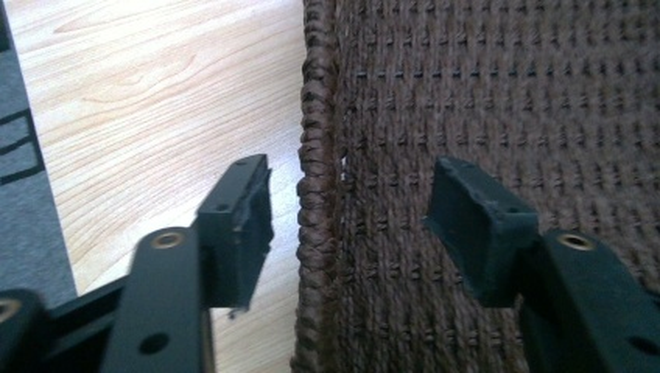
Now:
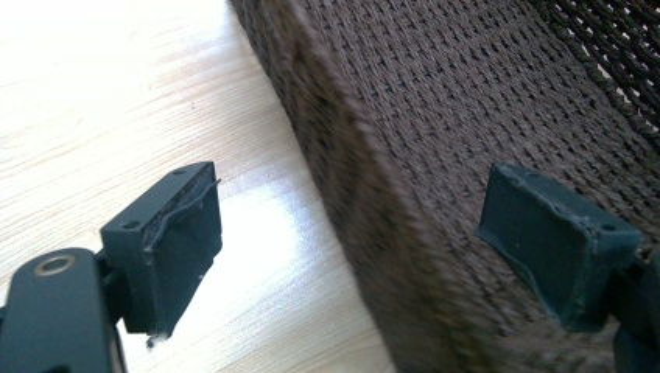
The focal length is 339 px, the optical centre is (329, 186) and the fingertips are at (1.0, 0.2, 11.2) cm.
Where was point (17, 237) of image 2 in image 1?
[143, 176]
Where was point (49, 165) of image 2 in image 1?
[165, 104]
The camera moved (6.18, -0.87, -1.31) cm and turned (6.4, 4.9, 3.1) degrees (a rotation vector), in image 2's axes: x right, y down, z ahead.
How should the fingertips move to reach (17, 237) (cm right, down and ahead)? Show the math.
Match in image 1: (143, 176)
Lens distortion: small
With the camera's turn undone = (143, 176) rotated by (-6.4, -4.9, -3.1) degrees = (103, 226)
Shift in x = 103 − 17 = 86 px
Pixels from centre = 103 − 329 = -226 px
Depth = (focal length × move right − pixels from centre × move ahead) / shift = (339 × 6.18 − (-226) × (-1.31)) / 86 = (2095.02 − 296.06) / 86 = 1798.96 / 86 = 20.9 cm
Right of the camera ≈ -19.4 cm
Down from the camera ≈ 3.1 cm
Offset = (right, down, depth) − fingertips = (-19.4, 3.1, 20.9) − (1.0, 0.2, 11.2) = (-20.4, 2.9, 9.7) cm
Would the fingertips close on that exact spot? no
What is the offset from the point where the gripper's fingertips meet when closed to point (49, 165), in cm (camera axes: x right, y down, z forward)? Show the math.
Match in image 1: (165, 104)
Lens distortion: small
With the camera's turn undone = (165, 104) rotated by (-6.4, -4.9, -3.1) degrees = (128, 150)
Shift in x = 128 − 49 = 79 px
Pixels from centre = 128 − 329 = -201 px
Depth = (focal length × move right − pixels from centre × move ahead) / shift = (339 × 6.18 − (-201) × (-1.31)) / 79 = (2095.02 − 263.31) / 79 = 1831.71 / 79 = 23.2 cm
Right of the camera ≈ -19.4 cm
Down from the camera ≈ -1.5 cm
Offset = (right, down, depth) − fingertips = (-19.4, -1.5, 23.2) − (1.0, 0.2, 11.2) = (-20.4, -1.7, 12.0) cm
Would the fingertips close on that exact spot? no
